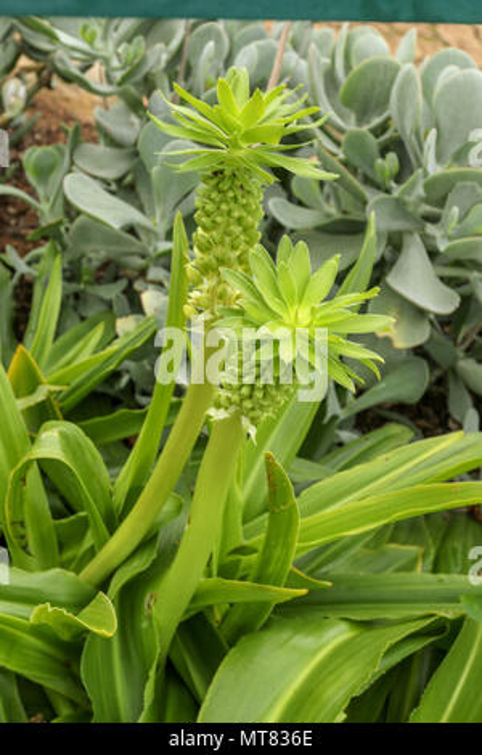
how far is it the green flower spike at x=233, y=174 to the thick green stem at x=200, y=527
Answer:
About 33.3cm
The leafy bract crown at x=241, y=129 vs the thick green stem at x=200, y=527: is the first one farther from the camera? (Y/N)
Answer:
N
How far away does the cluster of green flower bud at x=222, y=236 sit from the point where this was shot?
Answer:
About 97.9cm
